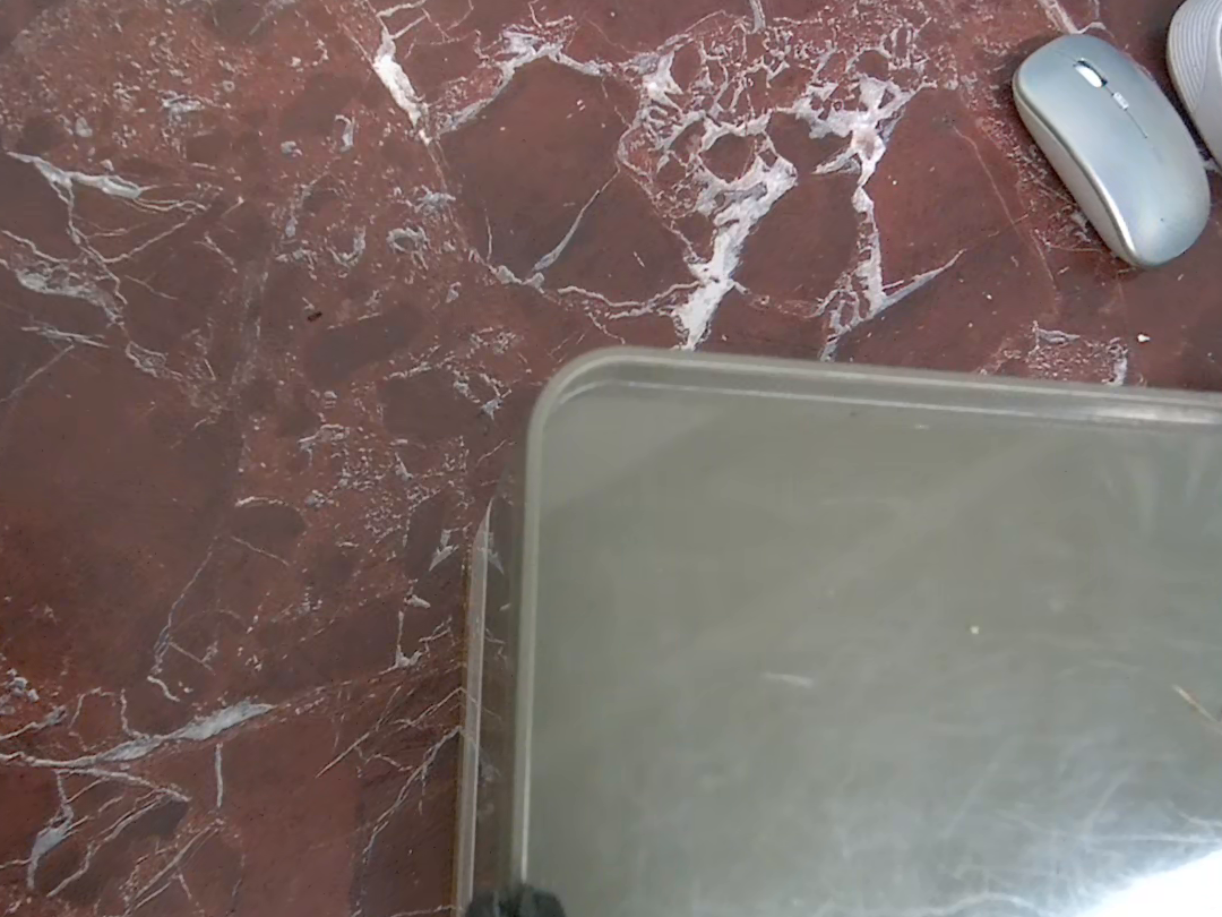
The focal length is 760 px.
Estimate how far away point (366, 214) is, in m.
0.332
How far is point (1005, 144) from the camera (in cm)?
36.8
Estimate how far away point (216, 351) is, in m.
0.317
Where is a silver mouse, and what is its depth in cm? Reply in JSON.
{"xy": [1104, 122], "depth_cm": 34.8}
